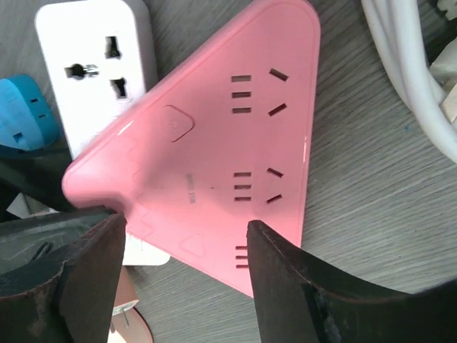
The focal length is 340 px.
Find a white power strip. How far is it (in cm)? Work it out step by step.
Position in the image: (94, 54)
Edges: (52, 83), (154, 56)
Size in pixels = √((154 - 52)² + (83 - 56)²) = 106 px
Actual size ≈ 5.5 cm
Distance from the camera = focal length × actual size / size in pixels = 340 × 5.5 / 106 = 17.6 cm
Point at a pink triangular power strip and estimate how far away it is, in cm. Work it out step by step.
Position in the image: (226, 132)
Edges: (164, 78), (303, 212)
Size in pixels = √((303 - 164)² + (212 - 78)²) = 193 px
Actual size ≈ 8.5 cm
Distance from the camera = focal length × actual size / size in pixels = 340 × 8.5 / 193 = 15.0 cm
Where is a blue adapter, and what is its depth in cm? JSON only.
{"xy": [16, 112], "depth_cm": 25.3}
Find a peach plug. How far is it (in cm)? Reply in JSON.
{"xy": [125, 326], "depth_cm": 31.8}
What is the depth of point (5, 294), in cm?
6.3
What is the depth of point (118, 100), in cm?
17.0
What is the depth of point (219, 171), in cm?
14.9
